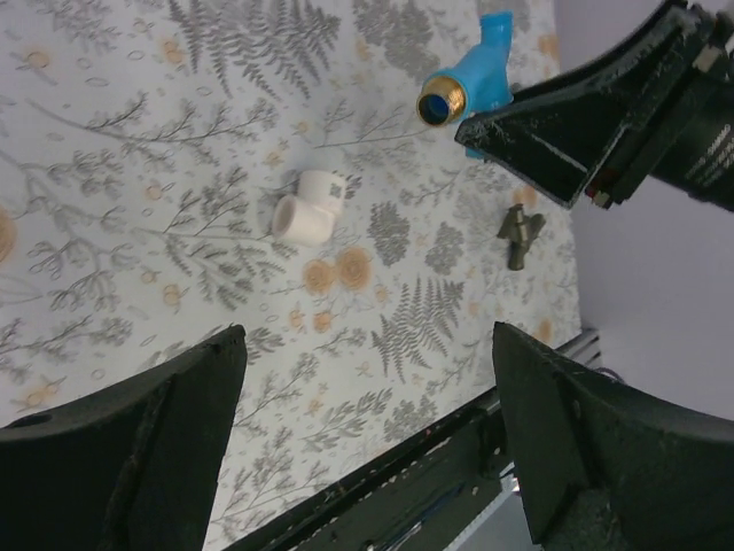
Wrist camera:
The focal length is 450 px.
Input: So that the arms' paths don't cross, which object should the left-hand arm in the image handle, the white elbow fitting located at (306, 215) or the blue faucet located at (465, 88)? Answer in JSON.
Output: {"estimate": "the white elbow fitting"}
Input: If the white elbow fitting located at (306, 215) were slid right in the camera's view with the gripper held still, would the two get closer? Answer in JSON.
Output: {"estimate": "yes"}
Input: If you set aside whichever of the blue faucet located at (465, 88) and the white elbow fitting located at (306, 215) is farther from the camera, is the white elbow fitting located at (306, 215) what remains? Answer in JSON.
Output: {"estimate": "no"}
Input: Would the white elbow fitting located at (306, 215) need a longer hook than the blue faucet located at (465, 88) to pull it in to the camera? Answer in JSON.
Output: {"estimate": "yes"}
